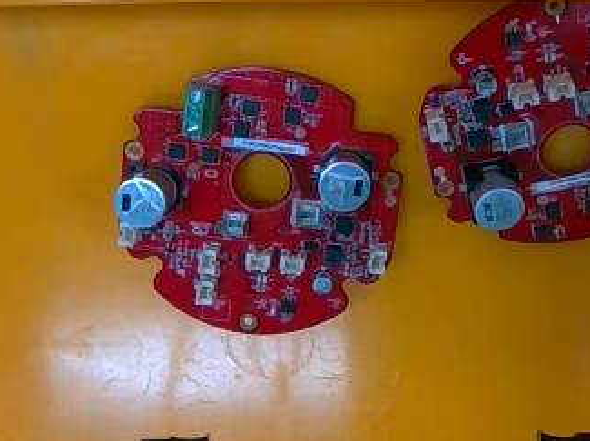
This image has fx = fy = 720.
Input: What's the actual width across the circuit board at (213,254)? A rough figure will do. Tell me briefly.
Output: roughly 87 millimetres
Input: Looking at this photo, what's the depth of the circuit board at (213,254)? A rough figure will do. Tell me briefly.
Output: Around 235 millimetres.
